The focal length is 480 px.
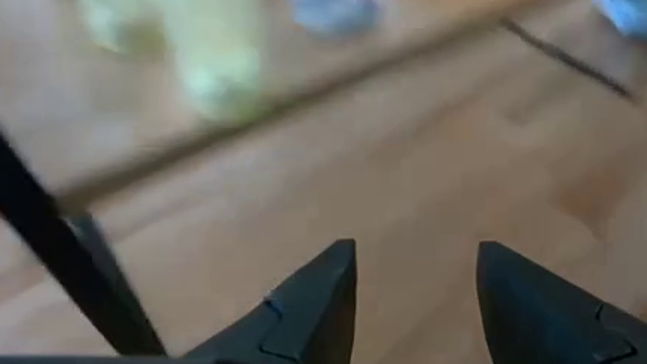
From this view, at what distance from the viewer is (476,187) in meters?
0.32

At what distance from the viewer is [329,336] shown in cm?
7.3

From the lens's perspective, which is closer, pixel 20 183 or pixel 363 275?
pixel 20 183

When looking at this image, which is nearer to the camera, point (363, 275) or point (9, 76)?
point (9, 76)

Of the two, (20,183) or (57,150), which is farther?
(57,150)

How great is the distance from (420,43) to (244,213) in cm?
17.5

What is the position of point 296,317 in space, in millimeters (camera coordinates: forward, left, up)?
(70, 4, -19)

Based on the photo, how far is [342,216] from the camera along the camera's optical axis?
0.31 metres

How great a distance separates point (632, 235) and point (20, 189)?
0.32 metres

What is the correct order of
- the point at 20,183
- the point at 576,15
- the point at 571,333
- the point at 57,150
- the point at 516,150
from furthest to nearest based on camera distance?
1. the point at 576,15
2. the point at 516,150
3. the point at 57,150
4. the point at 20,183
5. the point at 571,333

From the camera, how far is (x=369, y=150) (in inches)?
13.75

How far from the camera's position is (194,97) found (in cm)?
15.8

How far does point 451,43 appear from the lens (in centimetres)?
19.0

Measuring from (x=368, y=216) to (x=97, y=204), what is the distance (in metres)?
0.19

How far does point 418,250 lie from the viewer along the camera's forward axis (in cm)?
28.9

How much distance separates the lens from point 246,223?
309 mm

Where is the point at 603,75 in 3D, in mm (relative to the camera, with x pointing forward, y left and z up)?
(407, -253, 97)

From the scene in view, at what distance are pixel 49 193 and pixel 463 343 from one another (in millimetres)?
203

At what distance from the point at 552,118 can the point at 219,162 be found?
0.852ft

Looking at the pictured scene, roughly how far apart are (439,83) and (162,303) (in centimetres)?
27.2

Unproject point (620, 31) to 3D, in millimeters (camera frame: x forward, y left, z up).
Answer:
(456, -303, 154)

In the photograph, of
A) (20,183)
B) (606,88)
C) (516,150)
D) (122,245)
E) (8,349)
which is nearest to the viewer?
(20,183)

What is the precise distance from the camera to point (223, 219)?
311 millimetres
